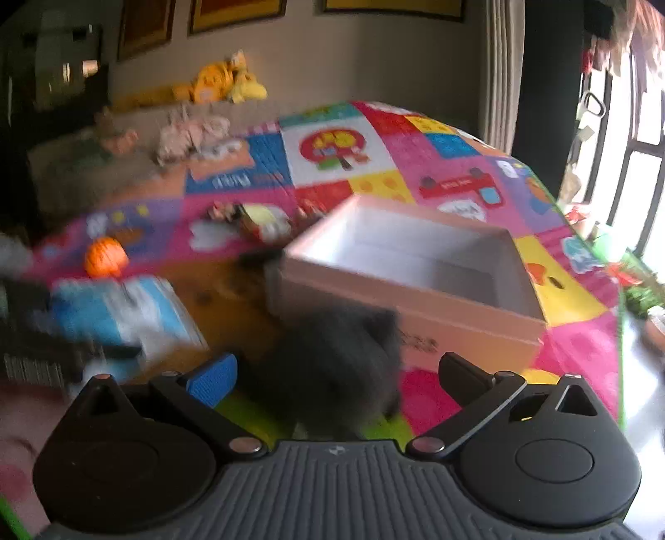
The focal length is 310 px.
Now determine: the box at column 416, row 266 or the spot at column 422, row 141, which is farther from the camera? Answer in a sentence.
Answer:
Seen from the camera, of the box at column 416, row 266 and the spot at column 422, row 141 the further one is the spot at column 422, row 141.
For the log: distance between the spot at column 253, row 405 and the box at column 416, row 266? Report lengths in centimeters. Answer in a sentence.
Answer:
The 3D distance between the spot at column 253, row 405 and the box at column 416, row 266 comes to 25.6 cm.
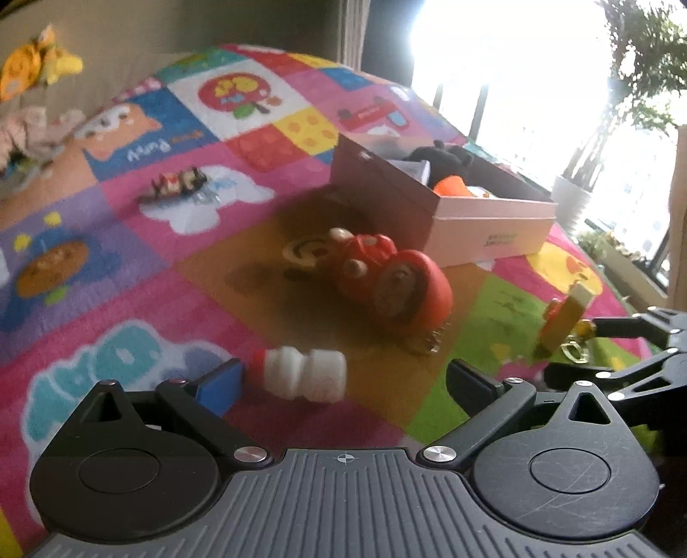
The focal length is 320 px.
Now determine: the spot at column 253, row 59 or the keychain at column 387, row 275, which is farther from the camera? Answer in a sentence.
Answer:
Seen from the camera, of the spot at column 253, row 59 and the keychain at column 387, row 275 the further one is the spot at column 253, row 59.
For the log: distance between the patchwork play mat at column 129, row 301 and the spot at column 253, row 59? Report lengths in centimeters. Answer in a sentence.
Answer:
The 3D distance between the patchwork play mat at column 129, row 301 and the spot at column 253, row 59 comes to 58.2 cm.
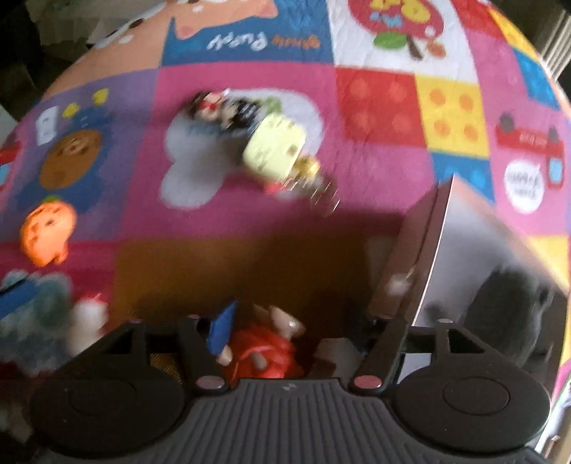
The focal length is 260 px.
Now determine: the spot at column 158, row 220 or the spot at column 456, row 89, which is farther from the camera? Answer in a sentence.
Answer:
Seen from the camera, of the spot at column 158, row 220 and the spot at column 456, row 89 the further one is the spot at column 456, row 89.
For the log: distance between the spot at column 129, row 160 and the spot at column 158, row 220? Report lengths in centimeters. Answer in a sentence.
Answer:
The 3D distance between the spot at column 129, row 160 and the spot at column 158, row 220 comes to 7.2 cm.
